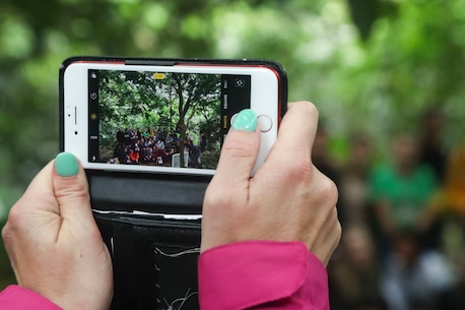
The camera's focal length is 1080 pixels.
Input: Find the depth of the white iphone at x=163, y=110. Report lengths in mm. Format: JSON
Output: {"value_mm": 683}
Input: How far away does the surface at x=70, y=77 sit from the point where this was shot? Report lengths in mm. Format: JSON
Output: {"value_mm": 699}
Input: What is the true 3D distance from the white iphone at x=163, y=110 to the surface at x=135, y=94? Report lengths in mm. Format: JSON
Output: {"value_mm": 22}
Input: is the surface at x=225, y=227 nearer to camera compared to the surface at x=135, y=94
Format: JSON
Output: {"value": true}
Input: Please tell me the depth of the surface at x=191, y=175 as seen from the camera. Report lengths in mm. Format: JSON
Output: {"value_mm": 672}
